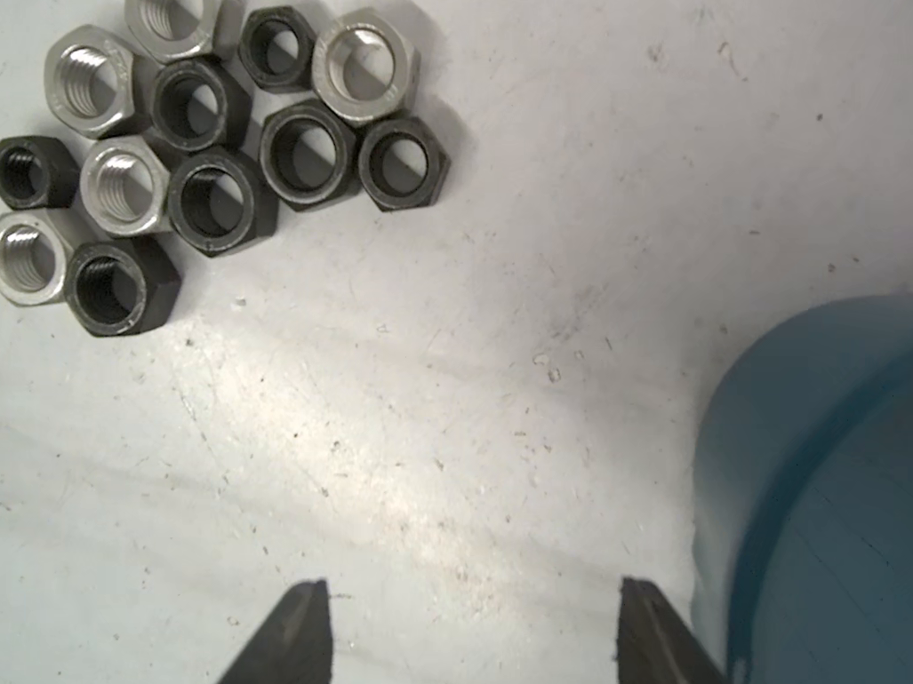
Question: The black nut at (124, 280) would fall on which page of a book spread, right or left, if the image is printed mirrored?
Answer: right

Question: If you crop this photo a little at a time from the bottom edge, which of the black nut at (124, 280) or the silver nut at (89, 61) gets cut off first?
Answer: the black nut

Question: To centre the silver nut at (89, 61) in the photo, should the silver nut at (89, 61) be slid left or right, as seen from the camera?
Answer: right

